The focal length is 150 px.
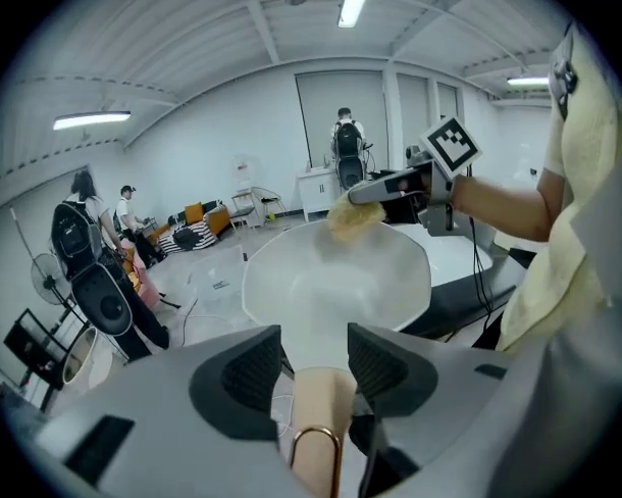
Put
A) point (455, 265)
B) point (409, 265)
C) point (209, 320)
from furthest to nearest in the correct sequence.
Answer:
point (209, 320) → point (455, 265) → point (409, 265)

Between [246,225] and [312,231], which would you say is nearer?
[312,231]

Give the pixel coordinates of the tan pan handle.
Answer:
(319,431)

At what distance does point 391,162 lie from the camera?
260.7 centimetres

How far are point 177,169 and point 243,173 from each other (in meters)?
1.603

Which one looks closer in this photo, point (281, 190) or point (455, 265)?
point (455, 265)

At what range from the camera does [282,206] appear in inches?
116.27

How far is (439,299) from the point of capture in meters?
0.225

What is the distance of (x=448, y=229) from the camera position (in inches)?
6.96

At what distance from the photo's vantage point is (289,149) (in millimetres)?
2461

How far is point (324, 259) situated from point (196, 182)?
11.674 feet

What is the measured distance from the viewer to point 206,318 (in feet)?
3.962

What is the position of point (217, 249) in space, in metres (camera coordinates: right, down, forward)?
(-1.558, 0.005, 2.347)

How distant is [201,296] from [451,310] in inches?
70.46

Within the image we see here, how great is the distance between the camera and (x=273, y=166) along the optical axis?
2.590 meters

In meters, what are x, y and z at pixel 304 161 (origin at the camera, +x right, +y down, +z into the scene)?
(-0.122, -1.587, 2.582)

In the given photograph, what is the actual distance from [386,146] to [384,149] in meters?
0.077

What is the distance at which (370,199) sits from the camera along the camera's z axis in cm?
20.9
